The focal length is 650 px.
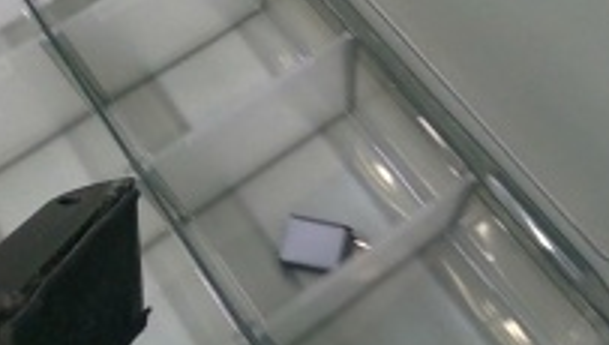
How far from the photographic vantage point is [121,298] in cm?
9.2

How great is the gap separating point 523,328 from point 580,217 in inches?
1.42

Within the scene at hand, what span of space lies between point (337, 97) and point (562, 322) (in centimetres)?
8.6

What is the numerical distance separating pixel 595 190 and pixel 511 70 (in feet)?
0.147

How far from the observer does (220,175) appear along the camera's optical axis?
183 millimetres

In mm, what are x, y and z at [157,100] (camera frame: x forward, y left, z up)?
(208, 46, 23)

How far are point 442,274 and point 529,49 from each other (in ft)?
0.257

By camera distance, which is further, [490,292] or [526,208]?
[490,292]

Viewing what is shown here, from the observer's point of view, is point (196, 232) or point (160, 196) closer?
point (160, 196)

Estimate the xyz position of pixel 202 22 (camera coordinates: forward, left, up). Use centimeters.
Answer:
(20.4, 3.2, 4.7)

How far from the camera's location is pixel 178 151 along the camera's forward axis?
0.159m

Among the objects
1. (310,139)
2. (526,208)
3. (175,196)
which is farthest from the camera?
(310,139)

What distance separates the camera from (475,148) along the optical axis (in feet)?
0.514

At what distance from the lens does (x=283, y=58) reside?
0.210 meters

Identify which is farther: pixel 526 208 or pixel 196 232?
pixel 196 232

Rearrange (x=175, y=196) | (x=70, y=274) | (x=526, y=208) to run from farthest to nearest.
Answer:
1. (x=175, y=196)
2. (x=526, y=208)
3. (x=70, y=274)

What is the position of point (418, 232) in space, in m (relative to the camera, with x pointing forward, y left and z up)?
(0.159, -0.028, -0.015)

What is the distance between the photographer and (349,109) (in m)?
0.200

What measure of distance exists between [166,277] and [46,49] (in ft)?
0.229

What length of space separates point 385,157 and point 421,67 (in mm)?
31

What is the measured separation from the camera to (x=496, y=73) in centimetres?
20.1

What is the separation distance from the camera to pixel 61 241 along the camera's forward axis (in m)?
0.078

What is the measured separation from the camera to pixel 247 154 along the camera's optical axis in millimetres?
183
